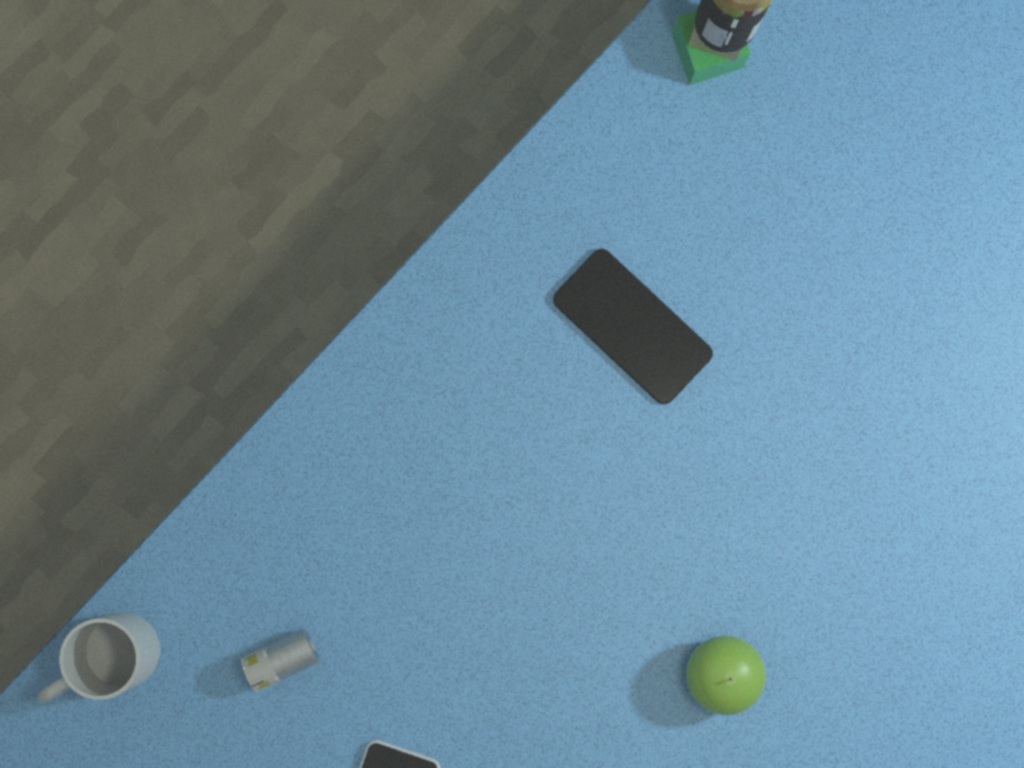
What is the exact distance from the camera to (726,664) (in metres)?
1.462

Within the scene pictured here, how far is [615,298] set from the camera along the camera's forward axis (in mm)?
1536

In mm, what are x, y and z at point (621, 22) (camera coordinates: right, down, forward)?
(142, -469, 2226)

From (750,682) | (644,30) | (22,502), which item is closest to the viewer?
(750,682)

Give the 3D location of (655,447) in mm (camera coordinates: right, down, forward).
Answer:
(128, 57, 1535)

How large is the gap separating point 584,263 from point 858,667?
0.434 meters

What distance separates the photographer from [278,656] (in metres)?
1.491

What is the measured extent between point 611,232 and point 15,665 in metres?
1.071

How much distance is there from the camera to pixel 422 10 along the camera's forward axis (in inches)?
87.70

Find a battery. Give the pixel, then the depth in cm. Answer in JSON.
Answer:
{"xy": [280, 660], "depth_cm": 149.0}

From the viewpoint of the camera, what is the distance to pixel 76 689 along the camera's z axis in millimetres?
1440

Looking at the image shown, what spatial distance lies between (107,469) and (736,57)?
1069 millimetres

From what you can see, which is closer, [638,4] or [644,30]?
[644,30]

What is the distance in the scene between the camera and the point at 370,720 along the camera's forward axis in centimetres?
151.9

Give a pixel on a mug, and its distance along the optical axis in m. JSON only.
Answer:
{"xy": [106, 657], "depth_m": 1.519}

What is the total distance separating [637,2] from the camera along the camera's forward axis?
2.228 metres

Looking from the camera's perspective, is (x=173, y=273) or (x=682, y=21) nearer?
(x=682, y=21)

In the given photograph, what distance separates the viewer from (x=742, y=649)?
1.472m

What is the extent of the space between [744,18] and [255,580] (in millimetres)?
644
